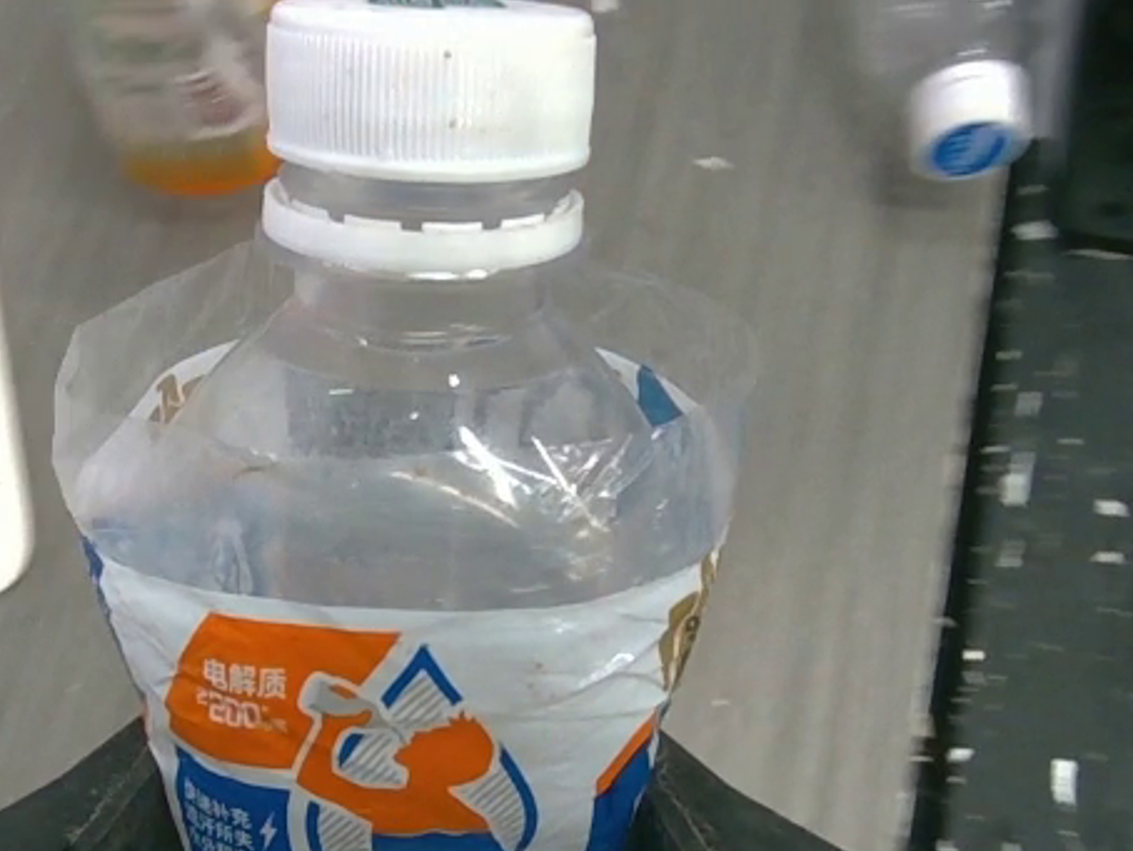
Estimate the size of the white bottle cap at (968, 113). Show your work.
Physical size ≈ 3.4 cm
Endpoints: (965, 64), (973, 176)
Apparent size = √((973 - 965)² + (176 - 64)²) = 112 px
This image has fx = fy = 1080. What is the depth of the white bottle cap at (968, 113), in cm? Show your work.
Depth = focal length × physical size / apparent size = 1080 × 3.4 / 112 = 32.8 cm
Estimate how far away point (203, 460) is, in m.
0.095
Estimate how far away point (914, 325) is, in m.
0.357
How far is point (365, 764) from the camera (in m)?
0.099
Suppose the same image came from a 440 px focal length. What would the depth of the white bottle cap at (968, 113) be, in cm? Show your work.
Depth = focal length × physical size / apparent size = 440 × 3.4 / 112 = 13.4 cm
